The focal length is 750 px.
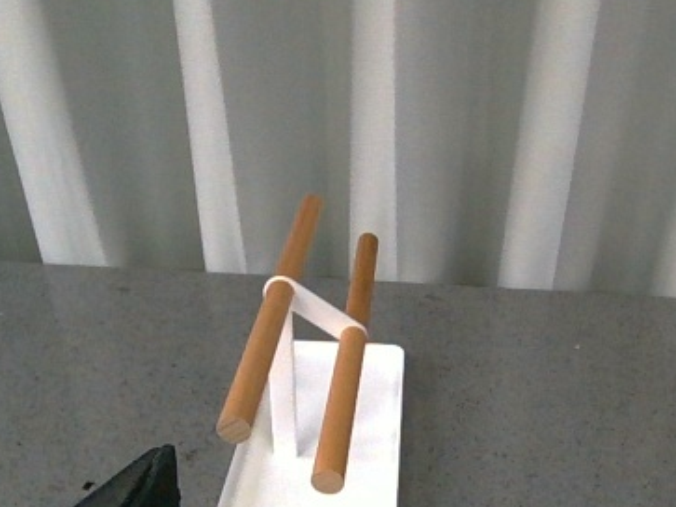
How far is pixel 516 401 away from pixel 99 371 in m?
0.323

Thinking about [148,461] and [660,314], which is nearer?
[148,461]

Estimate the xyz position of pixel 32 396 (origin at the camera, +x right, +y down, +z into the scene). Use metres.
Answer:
(-0.225, 0.106, 0.564)

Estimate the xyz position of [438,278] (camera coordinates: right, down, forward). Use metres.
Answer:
(0.098, 0.025, 0.714)

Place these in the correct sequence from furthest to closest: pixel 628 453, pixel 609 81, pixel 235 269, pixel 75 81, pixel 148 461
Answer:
pixel 235 269 → pixel 75 81 → pixel 609 81 → pixel 628 453 → pixel 148 461

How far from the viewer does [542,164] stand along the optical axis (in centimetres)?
63.4

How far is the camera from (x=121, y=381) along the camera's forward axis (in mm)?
577

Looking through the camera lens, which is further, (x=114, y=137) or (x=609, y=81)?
(x=114, y=137)

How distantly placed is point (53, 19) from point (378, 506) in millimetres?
462

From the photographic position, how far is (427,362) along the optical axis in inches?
23.51

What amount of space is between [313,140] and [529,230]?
0.694 feet

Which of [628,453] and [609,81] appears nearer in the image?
[628,453]

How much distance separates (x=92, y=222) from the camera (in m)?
0.718

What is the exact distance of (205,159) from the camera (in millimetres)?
673

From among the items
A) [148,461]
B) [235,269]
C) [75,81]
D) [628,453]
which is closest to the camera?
[148,461]

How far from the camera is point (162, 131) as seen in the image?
700 mm

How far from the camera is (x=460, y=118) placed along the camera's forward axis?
0.640 metres

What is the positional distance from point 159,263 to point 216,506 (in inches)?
14.19

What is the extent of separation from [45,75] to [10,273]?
7.77 inches

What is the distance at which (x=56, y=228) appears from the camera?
28.77 inches

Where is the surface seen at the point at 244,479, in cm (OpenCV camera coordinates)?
(-5.9, 14.5, 47.3)

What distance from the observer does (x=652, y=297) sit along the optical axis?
69.4 centimetres

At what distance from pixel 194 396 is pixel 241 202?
0.644 ft
